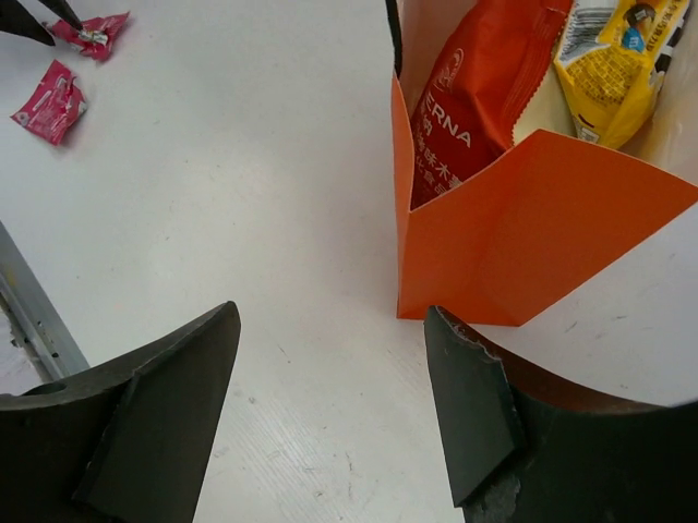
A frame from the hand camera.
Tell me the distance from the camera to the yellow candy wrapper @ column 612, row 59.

19.0 centimeters

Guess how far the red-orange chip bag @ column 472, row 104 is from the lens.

19.1 centimeters

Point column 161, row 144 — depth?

47.7 centimeters

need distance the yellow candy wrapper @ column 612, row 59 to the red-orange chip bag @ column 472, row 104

6.6 centimeters

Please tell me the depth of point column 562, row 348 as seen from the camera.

37.7 centimeters

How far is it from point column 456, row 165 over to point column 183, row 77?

41.4 centimeters

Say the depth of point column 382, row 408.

37.8 centimeters

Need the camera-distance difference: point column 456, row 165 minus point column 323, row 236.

-20.9 centimeters

